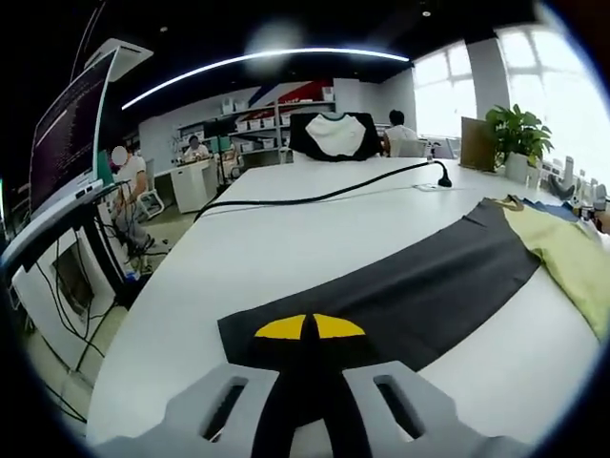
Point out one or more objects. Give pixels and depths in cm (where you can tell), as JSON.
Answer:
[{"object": "black cable", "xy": [314, 197]}, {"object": "black cloth", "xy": [420, 292], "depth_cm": 13.0}, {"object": "yellow-green cloth", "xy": [572, 252]}]

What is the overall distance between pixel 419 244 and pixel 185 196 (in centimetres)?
333.3

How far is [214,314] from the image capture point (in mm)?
128

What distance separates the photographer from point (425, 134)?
3.276 meters

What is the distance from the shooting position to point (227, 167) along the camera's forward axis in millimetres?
3710

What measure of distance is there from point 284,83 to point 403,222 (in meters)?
5.520

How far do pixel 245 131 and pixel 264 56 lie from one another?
1.963m

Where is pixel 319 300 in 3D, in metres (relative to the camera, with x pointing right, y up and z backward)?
(0.006, -0.053, -0.138)

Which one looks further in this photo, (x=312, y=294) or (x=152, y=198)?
(x=152, y=198)

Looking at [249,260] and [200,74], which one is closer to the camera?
[249,260]

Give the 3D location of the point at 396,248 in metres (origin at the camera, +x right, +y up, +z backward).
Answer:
(0.086, -0.023, -0.192)

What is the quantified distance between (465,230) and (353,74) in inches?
216.41

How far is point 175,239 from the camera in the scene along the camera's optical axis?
2.042m

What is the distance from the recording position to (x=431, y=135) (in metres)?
3.107

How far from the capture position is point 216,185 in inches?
139.63

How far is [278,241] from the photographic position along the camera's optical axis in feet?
0.737

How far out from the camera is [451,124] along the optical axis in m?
2.470
